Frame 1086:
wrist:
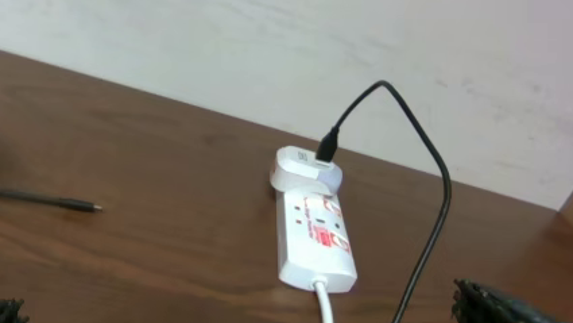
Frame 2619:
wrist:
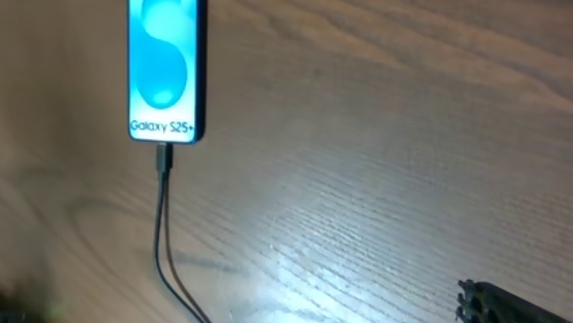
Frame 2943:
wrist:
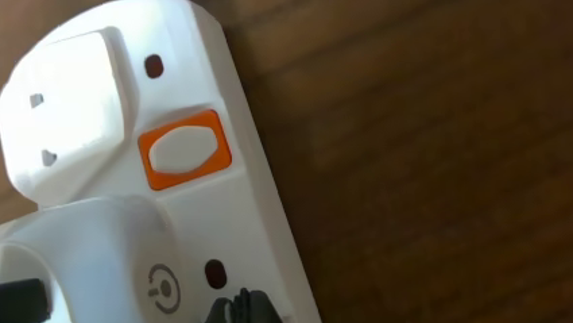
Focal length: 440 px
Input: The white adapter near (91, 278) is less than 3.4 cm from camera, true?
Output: no
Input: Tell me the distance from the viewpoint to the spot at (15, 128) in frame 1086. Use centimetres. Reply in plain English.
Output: Roughly 40.7 cm from the viewpoint.
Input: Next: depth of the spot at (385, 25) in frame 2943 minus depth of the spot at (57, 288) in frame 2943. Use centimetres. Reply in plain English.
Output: Around 4.2 cm deeper.
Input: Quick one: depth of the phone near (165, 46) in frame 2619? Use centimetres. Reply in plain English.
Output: Its depth is about 34.9 cm.
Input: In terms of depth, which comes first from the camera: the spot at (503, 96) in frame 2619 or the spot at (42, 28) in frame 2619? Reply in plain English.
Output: The spot at (503, 96) in frame 2619, it seems.
